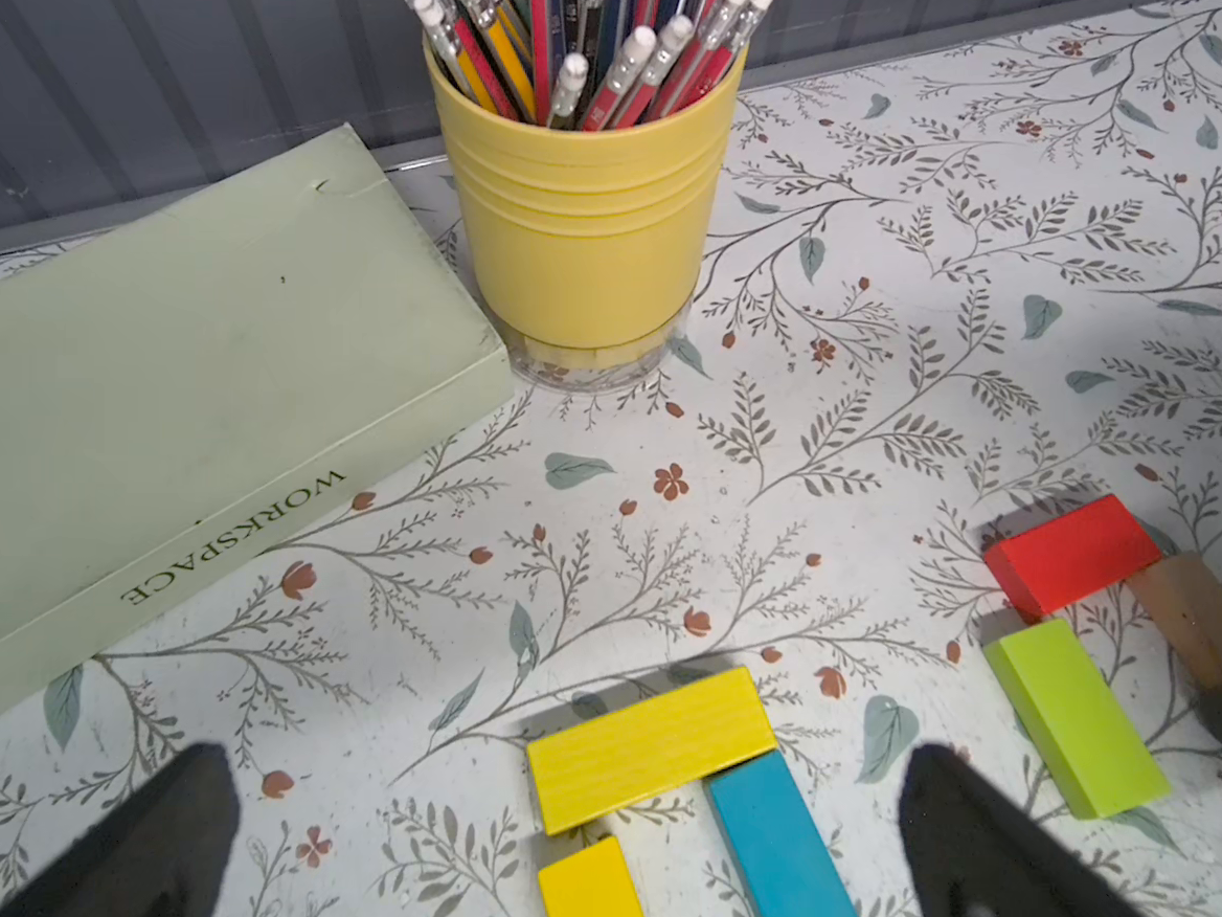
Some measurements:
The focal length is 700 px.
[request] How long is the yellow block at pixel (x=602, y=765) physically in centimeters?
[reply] 8.8 centimetres
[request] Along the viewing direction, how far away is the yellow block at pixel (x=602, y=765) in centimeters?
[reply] 25.8 centimetres
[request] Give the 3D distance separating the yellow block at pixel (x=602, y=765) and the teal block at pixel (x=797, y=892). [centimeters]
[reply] 7.4 centimetres
